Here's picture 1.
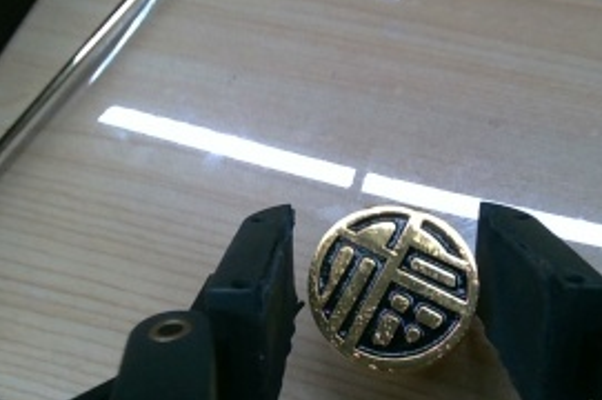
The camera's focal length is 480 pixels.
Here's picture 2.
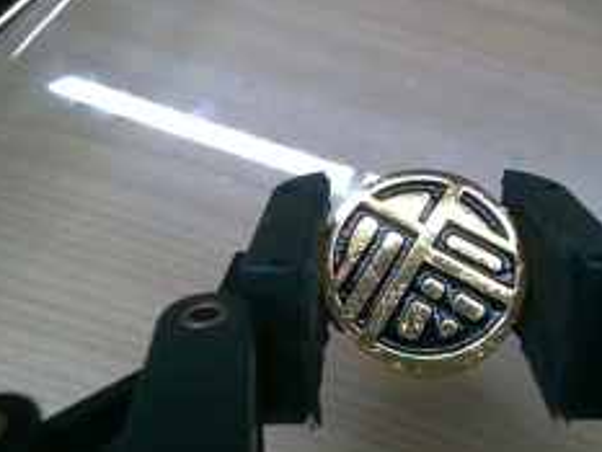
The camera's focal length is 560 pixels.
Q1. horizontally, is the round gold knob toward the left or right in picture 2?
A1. right

